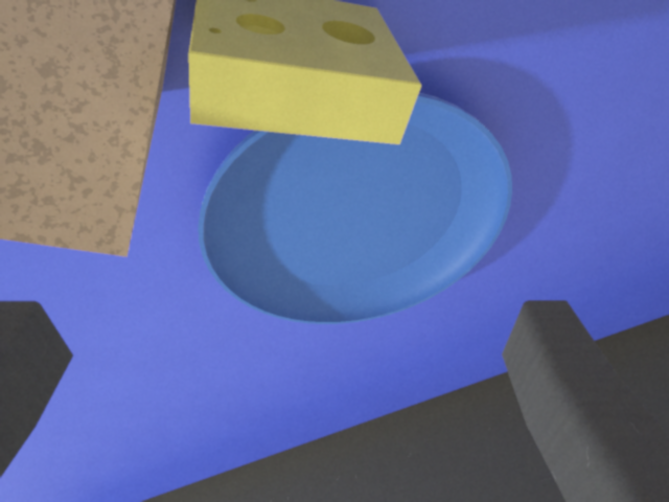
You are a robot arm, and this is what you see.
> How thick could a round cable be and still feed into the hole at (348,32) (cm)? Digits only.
2
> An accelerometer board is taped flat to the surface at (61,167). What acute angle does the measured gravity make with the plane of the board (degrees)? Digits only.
37
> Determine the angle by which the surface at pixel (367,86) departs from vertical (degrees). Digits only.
90
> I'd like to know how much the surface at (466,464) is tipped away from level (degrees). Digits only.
90
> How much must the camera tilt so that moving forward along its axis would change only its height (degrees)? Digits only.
49
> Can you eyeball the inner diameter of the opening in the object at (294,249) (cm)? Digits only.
18
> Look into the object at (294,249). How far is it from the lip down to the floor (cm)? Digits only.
2
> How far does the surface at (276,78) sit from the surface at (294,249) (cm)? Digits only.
17
